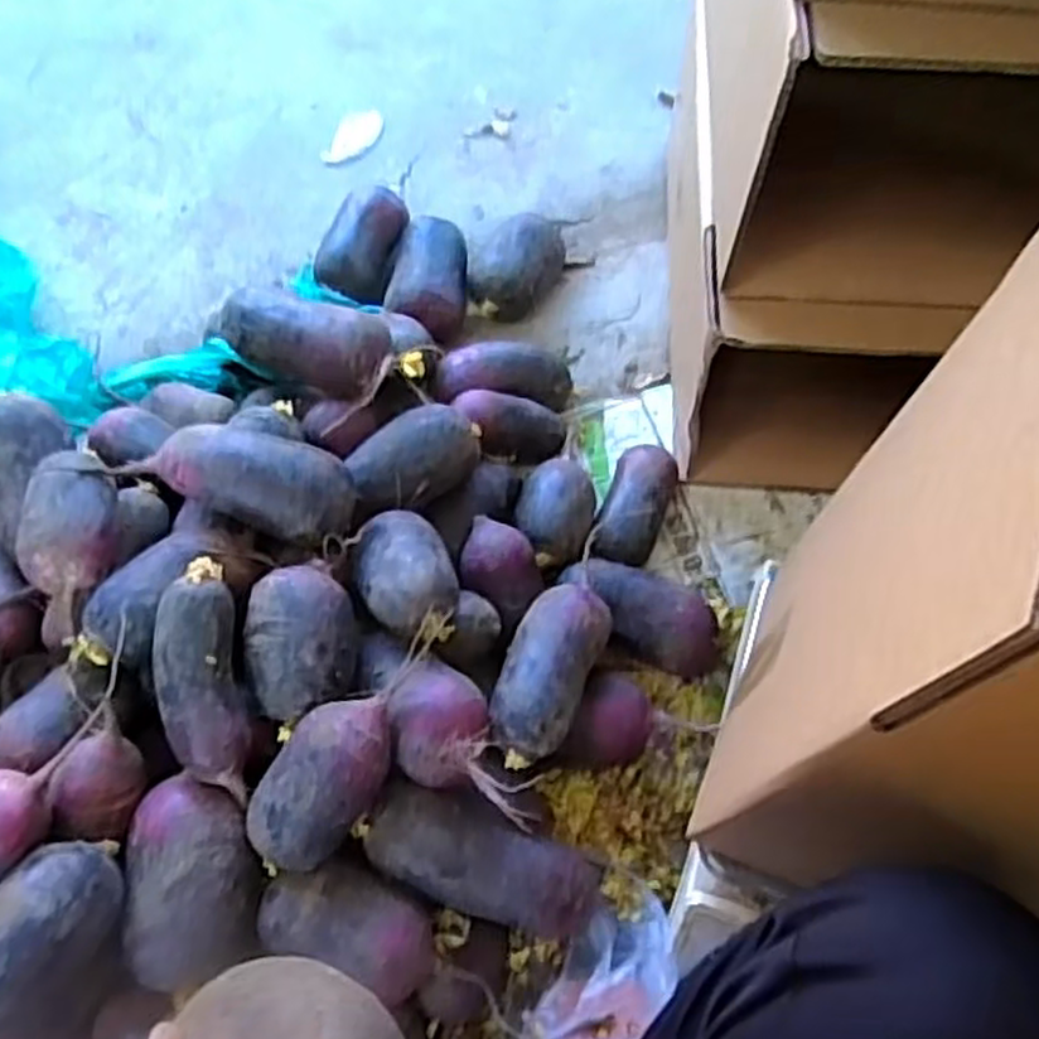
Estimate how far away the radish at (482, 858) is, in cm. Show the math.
Opposite edges: (377, 804), (589, 917)
Physical size ≈ 15.5 cm
Size in the image = √((589 − 377)² + (917 − 804)²) = 240 px
Focal length ≈ 940 px
Distance from the camera = focal length × physical size / size in the image = 940 × 15.5 / 240 = 60.7 cm
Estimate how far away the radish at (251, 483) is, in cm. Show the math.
Opposite edges: (115, 469), (356, 498)
Physical size ≈ 16.8 cm
Size in the image = √((356 − 115)² + (498 − 469)²) = 243 px
Distance from the camera = focal length × physical size / size in the image = 940 × 16.8 / 243 = 65.0 cm
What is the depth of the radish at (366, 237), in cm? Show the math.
Opposite edges: (380, 185), (343, 296)
Physical size ≈ 11.1 cm
Size in the image = √((380 − 343)² + (296 − 185)²) = 117 px
Distance from the camera = focal length × physical size / size in the image = 940 × 11.1 / 117 = 89.2 cm
